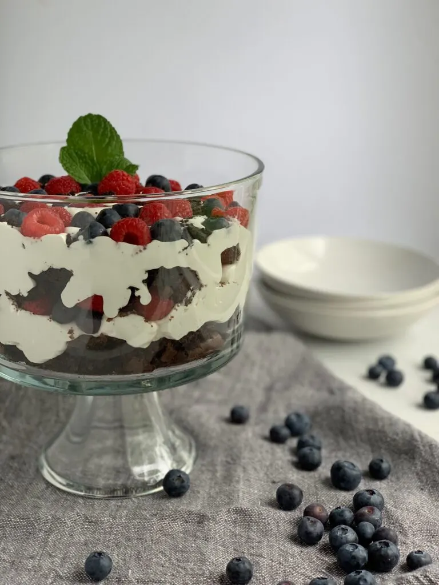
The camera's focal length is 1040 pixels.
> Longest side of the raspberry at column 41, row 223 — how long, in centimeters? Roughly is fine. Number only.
3
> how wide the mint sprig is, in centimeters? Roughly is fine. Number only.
6
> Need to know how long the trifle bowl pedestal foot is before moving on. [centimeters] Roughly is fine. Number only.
12
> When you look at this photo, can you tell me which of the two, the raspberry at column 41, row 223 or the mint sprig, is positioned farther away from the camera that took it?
mint sprig
